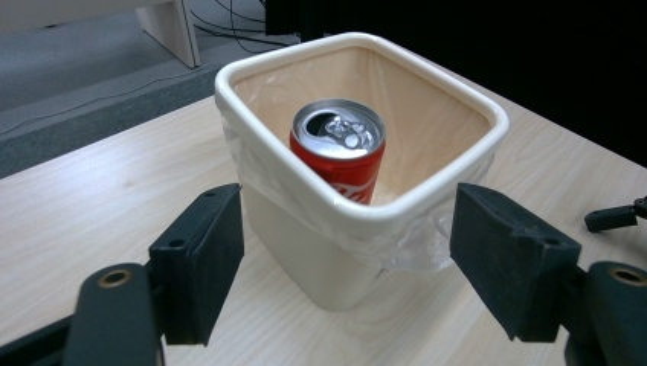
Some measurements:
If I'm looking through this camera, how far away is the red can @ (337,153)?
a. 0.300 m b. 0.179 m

b. 0.179 m

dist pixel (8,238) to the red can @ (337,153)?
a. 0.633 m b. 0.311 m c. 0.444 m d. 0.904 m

b. 0.311 m

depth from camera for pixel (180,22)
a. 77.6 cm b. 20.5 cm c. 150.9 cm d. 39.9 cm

c. 150.9 cm

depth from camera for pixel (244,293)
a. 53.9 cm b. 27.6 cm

b. 27.6 cm

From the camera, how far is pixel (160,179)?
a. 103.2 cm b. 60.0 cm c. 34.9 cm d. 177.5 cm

c. 34.9 cm

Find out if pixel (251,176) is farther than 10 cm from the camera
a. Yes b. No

a. Yes

